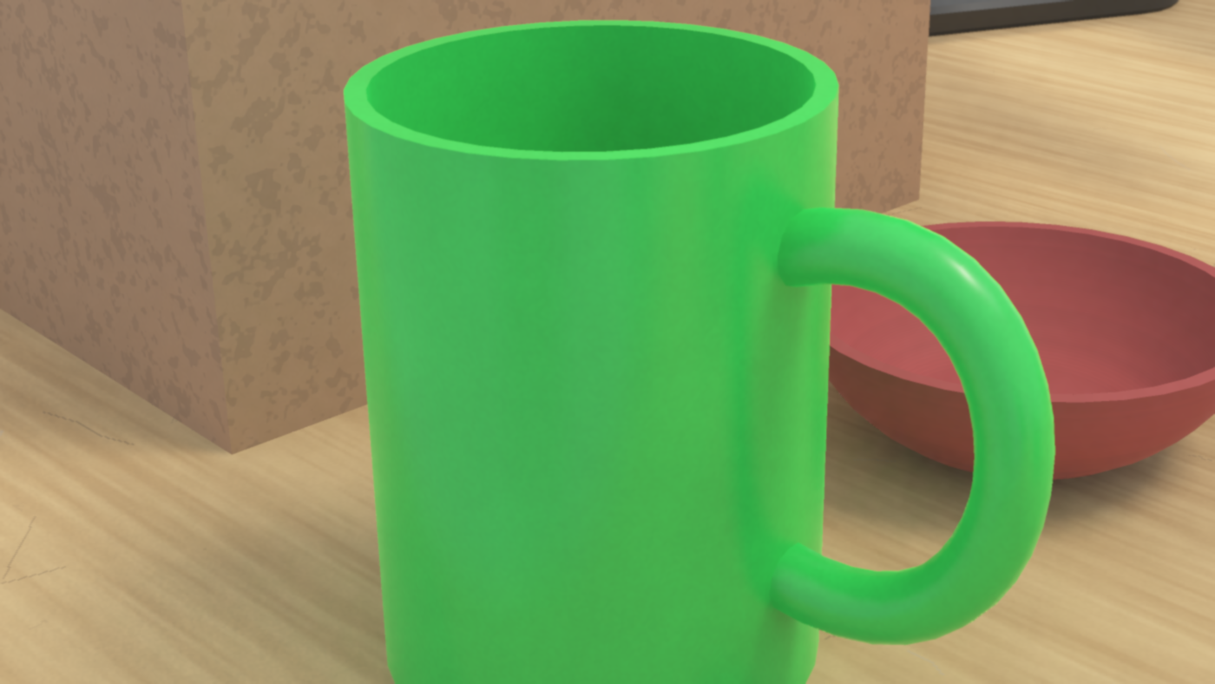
Depth comparison of the bowl @ 1078,332 and the mug @ 645,362: the farther is the bowl.
The image puts the point at 770,37 at a depth of 16 inches.
Measured from the camera, the point at 531,10 is 14 inches away.
Of the two, the point at 1167,243 and the point at 297,31, the farther is the point at 1167,243.
